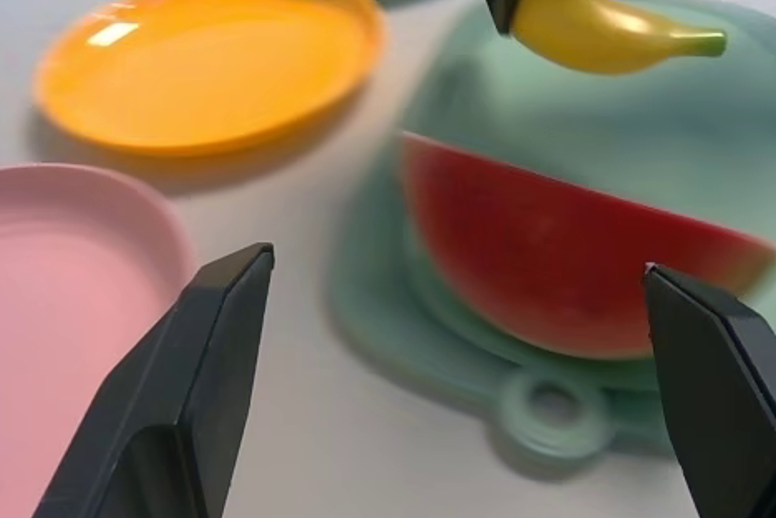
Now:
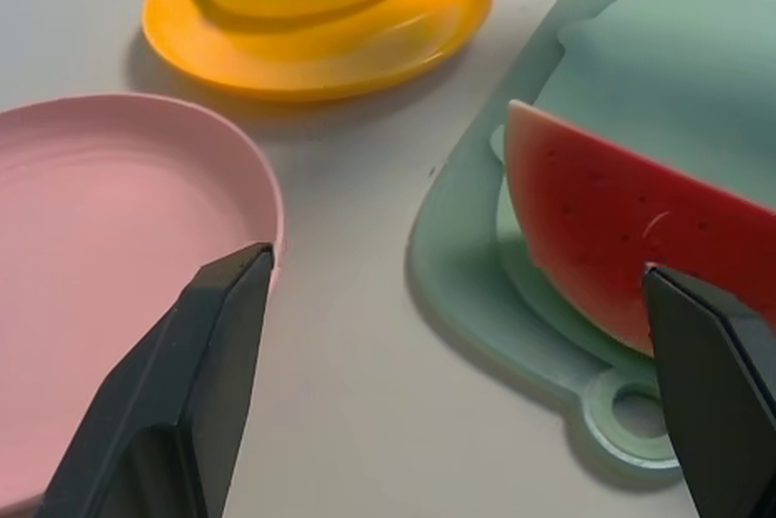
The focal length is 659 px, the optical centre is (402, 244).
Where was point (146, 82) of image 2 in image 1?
[49, 152]
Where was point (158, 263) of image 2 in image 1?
[78, 327]
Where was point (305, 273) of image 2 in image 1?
hidden
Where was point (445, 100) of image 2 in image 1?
[347, 138]
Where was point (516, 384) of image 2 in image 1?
[436, 395]
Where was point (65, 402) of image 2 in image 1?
out of view
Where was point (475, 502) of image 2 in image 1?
[407, 512]
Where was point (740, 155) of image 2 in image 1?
[622, 158]
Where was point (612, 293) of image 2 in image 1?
[510, 297]
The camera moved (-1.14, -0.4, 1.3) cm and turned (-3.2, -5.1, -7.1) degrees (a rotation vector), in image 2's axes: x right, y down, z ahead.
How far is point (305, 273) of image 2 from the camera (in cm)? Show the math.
Same point in image 1: hidden, so can't triangulate
Depth ≈ 26.7 cm
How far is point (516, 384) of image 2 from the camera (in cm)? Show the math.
Same point in image 1: (436, 395)
Lens distortion: small
Without the rotation = (436, 395) rotated by (3.2, 5.1, 7.1) degrees = (478, 364)
Parallax in x = 478 − 516 = -38 px
Pixels from centre = 478 − 402 = 76 px
Depth = (focal length × move right − pixels from centre × move ahead) ÷ parallax = (659 × (-1.14) − 76 × 1.3) ÷ (-38) = (-751.26 − 98.8) ÷ (-38) = -850.06 ÷ (-38) = 22.4 cm
